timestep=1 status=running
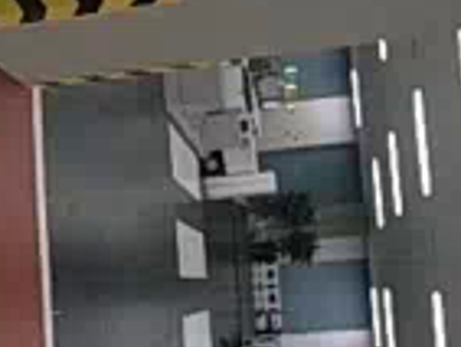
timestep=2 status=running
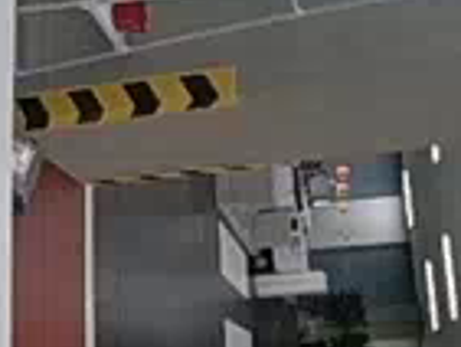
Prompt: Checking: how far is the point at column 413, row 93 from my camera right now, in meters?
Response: Approximately 2.34 m.

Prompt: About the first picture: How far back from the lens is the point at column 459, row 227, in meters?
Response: Approximately 7.20 m.

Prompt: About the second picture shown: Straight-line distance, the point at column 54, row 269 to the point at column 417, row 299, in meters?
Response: Approximately 12.65 m.

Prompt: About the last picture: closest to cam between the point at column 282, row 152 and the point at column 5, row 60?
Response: The point at column 5, row 60.

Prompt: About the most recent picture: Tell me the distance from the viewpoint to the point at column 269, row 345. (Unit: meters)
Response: Approximately 9.86 m.

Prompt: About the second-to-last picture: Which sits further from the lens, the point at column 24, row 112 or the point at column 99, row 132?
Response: The point at column 99, row 132.

